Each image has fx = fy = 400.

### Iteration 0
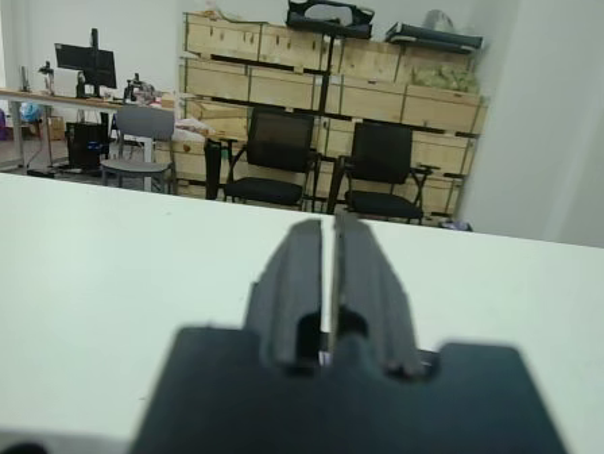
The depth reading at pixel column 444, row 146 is 2.84 m.
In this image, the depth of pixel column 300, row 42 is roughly 3.00 m.
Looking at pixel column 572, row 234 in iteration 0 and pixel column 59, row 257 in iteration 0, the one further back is pixel column 572, row 234 in iteration 0.
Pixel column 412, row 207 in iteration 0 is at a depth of 2.57 m.

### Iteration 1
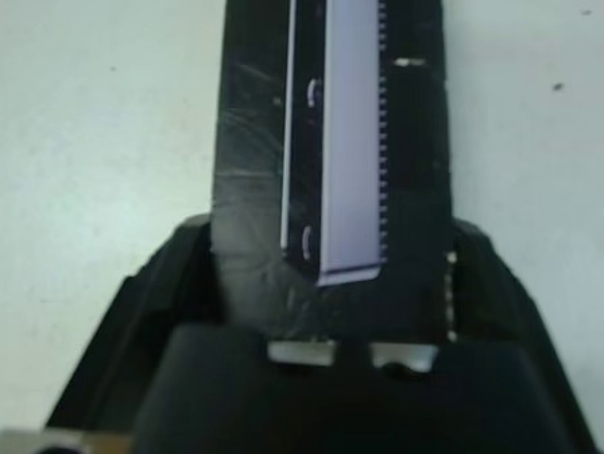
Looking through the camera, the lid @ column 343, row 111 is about 0.10 m away.
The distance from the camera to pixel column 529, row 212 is 0.13 m.
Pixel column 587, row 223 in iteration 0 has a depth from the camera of 2.34 m.
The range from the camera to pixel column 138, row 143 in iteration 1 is 0.14 m.
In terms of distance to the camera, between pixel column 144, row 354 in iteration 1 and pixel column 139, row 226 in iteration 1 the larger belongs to pixel column 139, row 226 in iteration 1.
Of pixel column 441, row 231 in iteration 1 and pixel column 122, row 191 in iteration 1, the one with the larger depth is pixel column 122, row 191 in iteration 1.
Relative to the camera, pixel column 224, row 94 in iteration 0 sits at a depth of 3.15 m.
